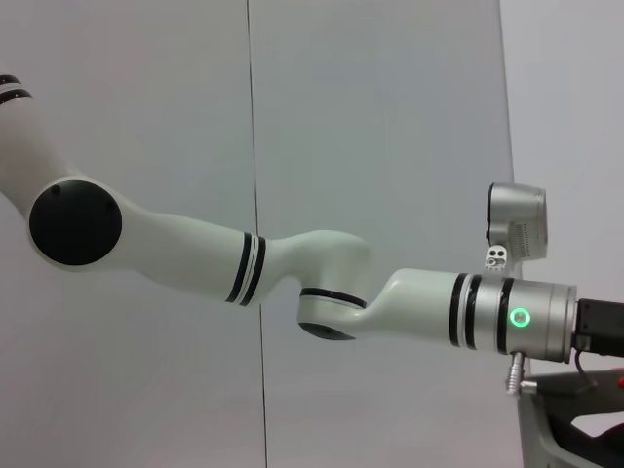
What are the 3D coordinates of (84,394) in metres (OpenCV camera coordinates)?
(-0.285, 0.194, 0.726)

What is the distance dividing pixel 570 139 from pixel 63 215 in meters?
0.69

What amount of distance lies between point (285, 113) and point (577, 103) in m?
0.41

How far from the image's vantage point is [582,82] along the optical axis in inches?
32.28

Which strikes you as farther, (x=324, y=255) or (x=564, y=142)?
(x=564, y=142)

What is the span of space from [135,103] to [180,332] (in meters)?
0.30

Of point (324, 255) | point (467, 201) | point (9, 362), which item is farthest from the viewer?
point (467, 201)

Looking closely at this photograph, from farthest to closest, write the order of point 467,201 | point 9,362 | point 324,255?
1. point 467,201
2. point 9,362
3. point 324,255

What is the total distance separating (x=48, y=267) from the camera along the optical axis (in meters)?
0.73

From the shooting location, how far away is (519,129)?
2.972ft

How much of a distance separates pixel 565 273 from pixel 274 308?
0.41m

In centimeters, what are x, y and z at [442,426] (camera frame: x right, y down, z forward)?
(17.2, 26.7, 82.9)

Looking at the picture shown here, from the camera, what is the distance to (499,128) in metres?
0.91

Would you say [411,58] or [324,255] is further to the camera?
[411,58]

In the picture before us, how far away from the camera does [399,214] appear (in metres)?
0.86

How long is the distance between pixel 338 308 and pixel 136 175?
405mm

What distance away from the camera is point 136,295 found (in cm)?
75.5

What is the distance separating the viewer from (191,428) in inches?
29.74

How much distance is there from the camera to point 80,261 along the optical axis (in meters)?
0.43

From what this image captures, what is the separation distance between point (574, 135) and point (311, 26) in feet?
1.32

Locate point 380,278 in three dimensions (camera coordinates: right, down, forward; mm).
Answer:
(89, 61, 843)

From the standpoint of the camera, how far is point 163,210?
0.78 metres
